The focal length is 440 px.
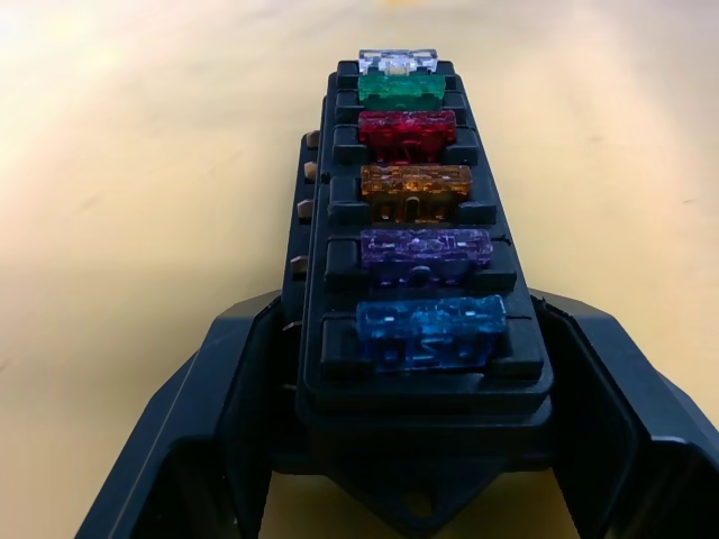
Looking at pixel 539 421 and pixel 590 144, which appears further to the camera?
pixel 590 144

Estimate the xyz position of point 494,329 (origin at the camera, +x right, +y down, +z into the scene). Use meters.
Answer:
(0.020, 0.009, 0.063)

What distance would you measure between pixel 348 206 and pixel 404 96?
0.040 m

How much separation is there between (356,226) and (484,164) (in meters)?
0.036

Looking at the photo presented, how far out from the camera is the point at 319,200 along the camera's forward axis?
9.4cm

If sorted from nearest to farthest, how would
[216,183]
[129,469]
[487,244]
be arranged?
[129,469]
[487,244]
[216,183]

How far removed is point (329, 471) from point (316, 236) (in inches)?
1.64

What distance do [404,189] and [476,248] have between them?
0.070ft

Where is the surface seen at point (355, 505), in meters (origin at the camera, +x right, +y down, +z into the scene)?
(0.000, 0.041, 0.076)

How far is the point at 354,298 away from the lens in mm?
74

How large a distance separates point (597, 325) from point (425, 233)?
3.2 centimetres

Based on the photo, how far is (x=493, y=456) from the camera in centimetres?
7.0

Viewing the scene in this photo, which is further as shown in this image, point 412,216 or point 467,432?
point 412,216

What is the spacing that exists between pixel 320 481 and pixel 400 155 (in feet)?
0.237

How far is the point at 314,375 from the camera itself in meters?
0.065

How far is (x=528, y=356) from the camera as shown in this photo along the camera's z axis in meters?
0.064

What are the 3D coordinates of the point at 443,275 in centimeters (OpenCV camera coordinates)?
(1.5, 0.1, 7.5)

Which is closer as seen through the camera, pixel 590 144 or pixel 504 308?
pixel 504 308

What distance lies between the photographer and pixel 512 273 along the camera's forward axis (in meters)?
0.074

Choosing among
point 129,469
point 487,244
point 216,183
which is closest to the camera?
point 129,469

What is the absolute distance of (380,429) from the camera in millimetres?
66

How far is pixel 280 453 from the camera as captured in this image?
0.072 metres

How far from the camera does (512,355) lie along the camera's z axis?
64mm
